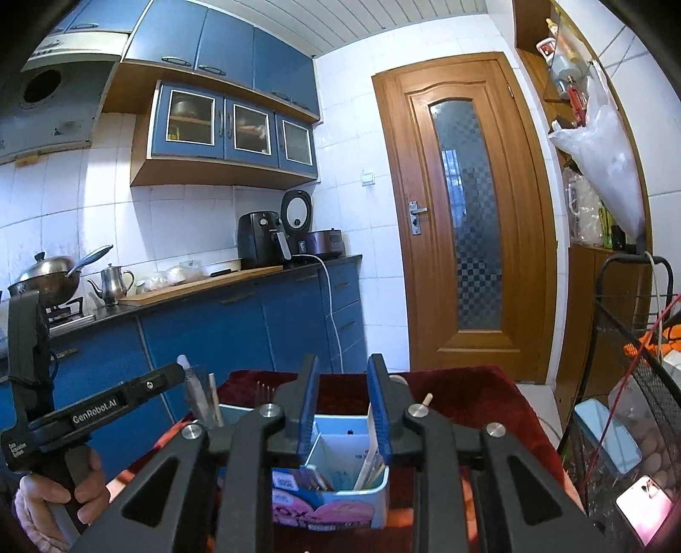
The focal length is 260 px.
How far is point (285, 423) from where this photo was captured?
0.247 ft

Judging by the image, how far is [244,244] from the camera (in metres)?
1.212

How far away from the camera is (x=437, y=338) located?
1.402 m

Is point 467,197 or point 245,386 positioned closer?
point 245,386

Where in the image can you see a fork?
[265, 394]

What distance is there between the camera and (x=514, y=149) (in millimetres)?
953

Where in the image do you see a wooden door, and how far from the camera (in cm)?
(468,221), 118.9 cm

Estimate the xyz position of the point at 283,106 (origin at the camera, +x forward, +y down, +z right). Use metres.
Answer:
(1.193, -1.089, -0.335)

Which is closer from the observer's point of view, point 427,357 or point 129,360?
point 129,360

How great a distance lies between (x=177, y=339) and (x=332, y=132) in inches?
59.02

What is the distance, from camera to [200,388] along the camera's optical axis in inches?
9.09

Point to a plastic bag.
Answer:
[605, 162]

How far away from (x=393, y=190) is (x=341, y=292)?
2.098ft

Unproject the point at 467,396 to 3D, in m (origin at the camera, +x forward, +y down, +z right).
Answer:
(0.367, 0.164, 0.205)

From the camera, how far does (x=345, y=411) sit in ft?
1.277

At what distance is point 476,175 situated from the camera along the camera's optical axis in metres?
1.105

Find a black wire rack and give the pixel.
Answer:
[630, 383]

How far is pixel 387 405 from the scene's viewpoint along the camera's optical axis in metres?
0.084

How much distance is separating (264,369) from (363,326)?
81.6cm

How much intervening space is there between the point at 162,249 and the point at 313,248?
804 millimetres

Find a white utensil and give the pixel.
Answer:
[370, 462]

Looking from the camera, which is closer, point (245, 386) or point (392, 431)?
point (392, 431)
